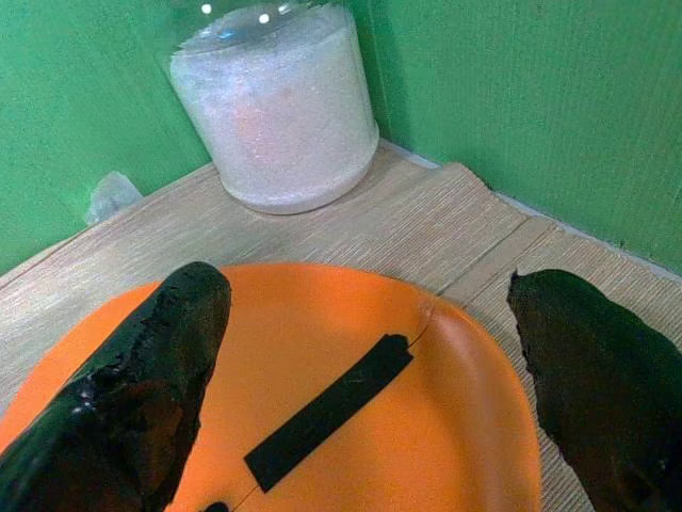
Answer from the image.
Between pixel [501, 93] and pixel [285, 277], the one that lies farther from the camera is pixel [285, 277].
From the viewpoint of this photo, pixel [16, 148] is 27.0 centimeters away.
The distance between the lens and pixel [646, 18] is 13.7 centimeters.
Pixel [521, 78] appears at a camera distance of 18.4 centimeters.
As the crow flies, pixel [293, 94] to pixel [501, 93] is 10.1 centimeters.
